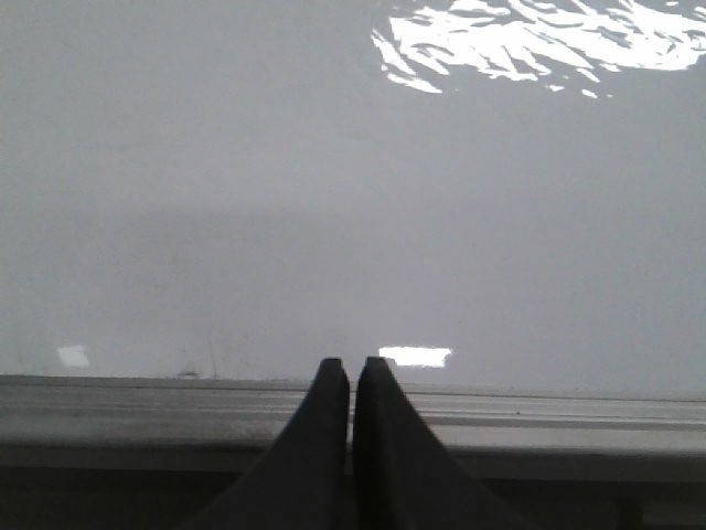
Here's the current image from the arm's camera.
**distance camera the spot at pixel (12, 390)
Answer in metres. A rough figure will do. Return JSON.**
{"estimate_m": 0.16}

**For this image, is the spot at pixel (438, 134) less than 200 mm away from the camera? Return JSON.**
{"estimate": true}

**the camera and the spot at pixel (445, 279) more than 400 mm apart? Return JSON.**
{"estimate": false}

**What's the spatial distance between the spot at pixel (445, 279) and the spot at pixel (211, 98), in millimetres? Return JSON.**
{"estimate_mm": 91}

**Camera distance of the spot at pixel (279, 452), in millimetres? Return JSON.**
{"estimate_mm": 77}

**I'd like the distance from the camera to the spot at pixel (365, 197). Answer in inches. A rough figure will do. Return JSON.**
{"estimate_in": 7}

